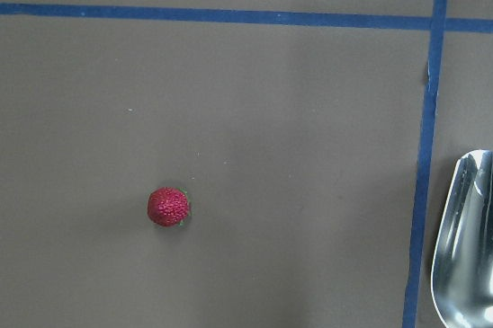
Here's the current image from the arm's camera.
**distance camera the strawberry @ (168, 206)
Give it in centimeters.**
32.2

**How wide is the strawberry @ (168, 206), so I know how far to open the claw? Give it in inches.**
1.2

